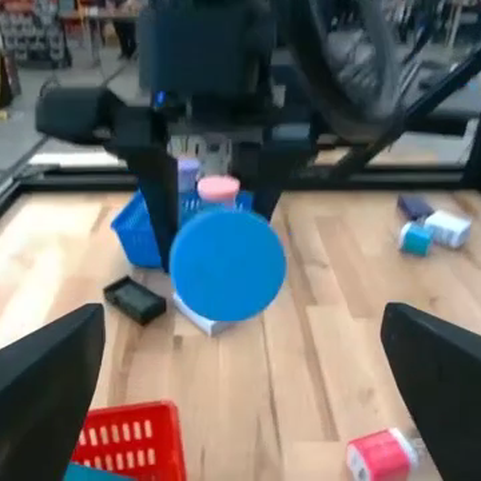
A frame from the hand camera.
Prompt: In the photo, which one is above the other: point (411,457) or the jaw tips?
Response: the jaw tips

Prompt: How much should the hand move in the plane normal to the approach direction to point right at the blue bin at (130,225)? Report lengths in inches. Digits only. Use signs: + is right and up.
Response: -4.0, -3.7

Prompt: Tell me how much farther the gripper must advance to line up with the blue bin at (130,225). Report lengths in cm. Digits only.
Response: 38.4

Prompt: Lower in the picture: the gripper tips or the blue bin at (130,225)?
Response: the gripper tips

